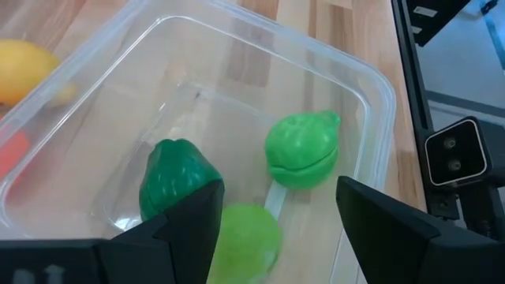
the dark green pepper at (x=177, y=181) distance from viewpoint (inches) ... 5
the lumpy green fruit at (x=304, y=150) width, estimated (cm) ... 5
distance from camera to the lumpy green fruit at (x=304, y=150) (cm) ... 15
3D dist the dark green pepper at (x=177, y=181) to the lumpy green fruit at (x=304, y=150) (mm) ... 74
